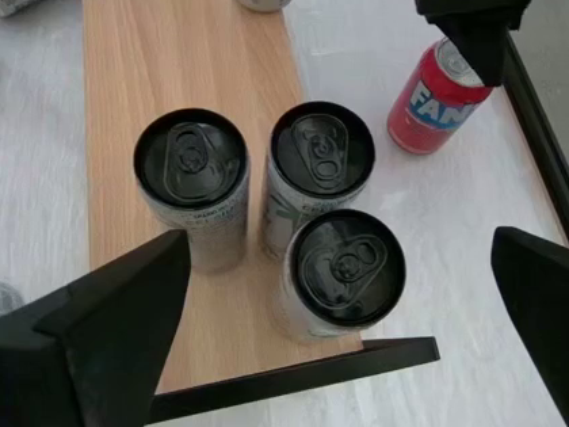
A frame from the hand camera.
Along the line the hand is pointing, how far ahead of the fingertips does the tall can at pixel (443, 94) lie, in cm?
I'd say 26.7 centimetres.
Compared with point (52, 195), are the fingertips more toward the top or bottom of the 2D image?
The fingertips are closer to the bottom edge than point (52, 195).
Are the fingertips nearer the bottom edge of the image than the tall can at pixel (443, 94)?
Yes.
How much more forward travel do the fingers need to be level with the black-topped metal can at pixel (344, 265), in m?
That'd be 0.080 metres.
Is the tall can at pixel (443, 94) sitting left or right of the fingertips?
Should be right.
